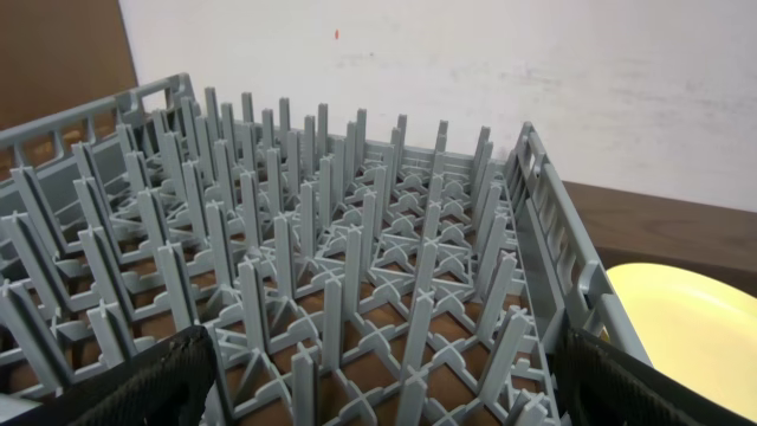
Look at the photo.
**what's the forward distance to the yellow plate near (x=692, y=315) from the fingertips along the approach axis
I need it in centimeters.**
Around 20.3 centimeters forward.

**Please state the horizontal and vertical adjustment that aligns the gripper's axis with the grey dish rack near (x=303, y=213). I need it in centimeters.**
The gripper should go 6.6 centimeters left and 7.2 centimeters down.

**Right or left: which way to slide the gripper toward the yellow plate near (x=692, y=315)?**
right

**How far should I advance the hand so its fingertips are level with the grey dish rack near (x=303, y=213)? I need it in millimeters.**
Around 224 millimeters to go.

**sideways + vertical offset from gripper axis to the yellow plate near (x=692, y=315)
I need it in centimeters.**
The sideways and vertical offset from the gripper's axis to the yellow plate near (x=692, y=315) is 28.6 centimeters right and 16.5 centimeters down.

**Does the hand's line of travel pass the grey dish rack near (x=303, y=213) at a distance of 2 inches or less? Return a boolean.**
False

